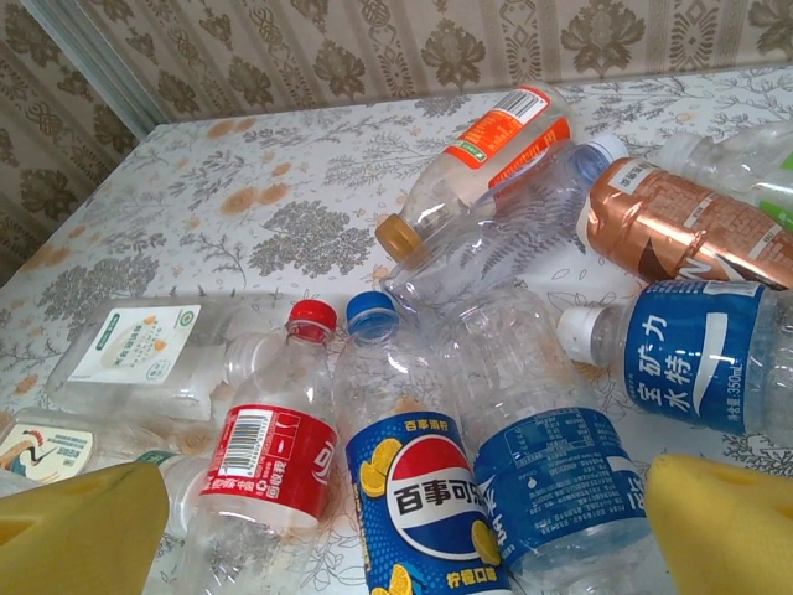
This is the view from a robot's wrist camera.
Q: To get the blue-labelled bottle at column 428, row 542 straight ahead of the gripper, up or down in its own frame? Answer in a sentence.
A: In gripper coordinates, the vertical direction toward the blue-labelled bottle at column 428, row 542 is down.
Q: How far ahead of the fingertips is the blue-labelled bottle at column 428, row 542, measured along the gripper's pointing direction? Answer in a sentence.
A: Only counting the approach direction, the blue-labelled bottle at column 428, row 542 is forward of the fingertip plane by 5.7 centimeters.
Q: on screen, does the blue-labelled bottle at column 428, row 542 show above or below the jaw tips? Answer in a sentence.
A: The blue-labelled bottle at column 428, row 542 appears below the jaw tips in the photo.
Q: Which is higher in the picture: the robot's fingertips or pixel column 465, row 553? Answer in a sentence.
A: The robot's fingertips are higher in the picture.
